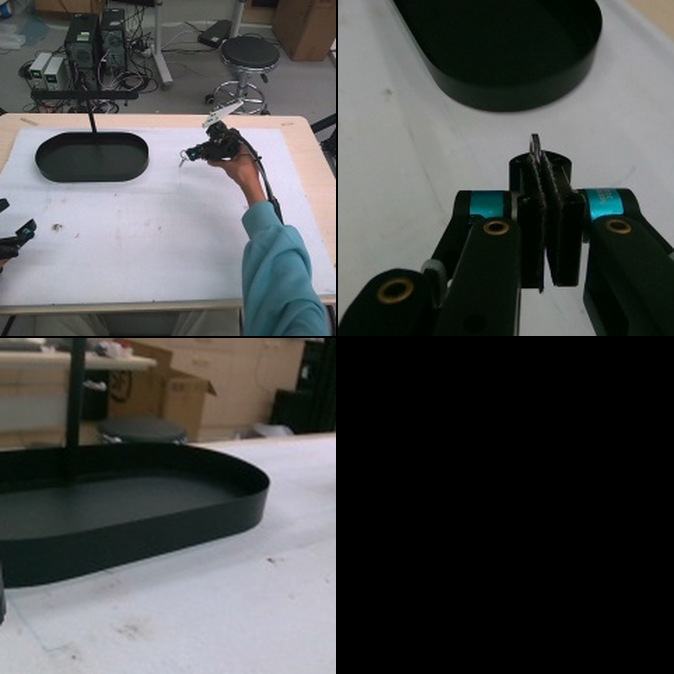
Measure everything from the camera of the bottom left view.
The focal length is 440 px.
**Looking at this photo, what's the depth of point (x=53, y=377) in metres?**
2.09m.

**Check the photo: how much farther is point (x=282, y=365) than point (x=310, y=634) in metres?**
3.19m.

**How far is point (x=312, y=590) from where the picture was taken in metres?**
0.28m.

**Point (x=292, y=373) — depth in metres?**
3.53m.

**What's the distance to point (x=211, y=537) from the camera position in metres?**
0.32m.

**What's the depth to point (x=164, y=413) in metres?**
2.33m.

**Distance from point (x=310, y=634) to point (x=211, y=537) in metres?**
0.11m.

